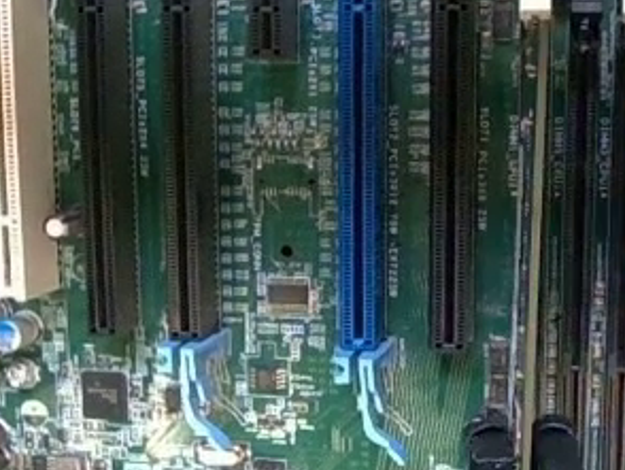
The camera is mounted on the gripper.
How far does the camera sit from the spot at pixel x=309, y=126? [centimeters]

19.6 centimeters

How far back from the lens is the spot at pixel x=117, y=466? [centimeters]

22.2 centimeters

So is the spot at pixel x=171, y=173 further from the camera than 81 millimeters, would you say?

yes

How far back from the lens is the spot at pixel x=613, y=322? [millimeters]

180 millimeters

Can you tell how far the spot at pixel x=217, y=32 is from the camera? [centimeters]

19.9 centimeters

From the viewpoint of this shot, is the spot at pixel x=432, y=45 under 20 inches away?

yes

